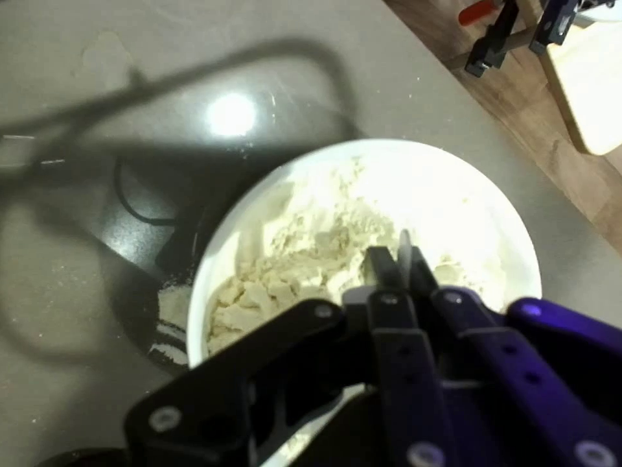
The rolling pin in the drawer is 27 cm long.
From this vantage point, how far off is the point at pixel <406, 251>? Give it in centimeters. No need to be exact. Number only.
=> 16
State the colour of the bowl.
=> The bowl is white.
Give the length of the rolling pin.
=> 27 cm
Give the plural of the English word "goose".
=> Geese
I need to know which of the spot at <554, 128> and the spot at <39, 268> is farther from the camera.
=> spot at <554, 128>
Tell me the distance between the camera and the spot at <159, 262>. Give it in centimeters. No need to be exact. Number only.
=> 25
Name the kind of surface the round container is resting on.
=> It is resting on a smooth, shiny grey countertop.
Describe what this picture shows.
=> A dark robotic gripper reaches into a round container of pale, clumpy powder that looks like flour, with some of the powder spilled nearby.
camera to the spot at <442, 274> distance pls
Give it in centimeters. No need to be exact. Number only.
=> 22
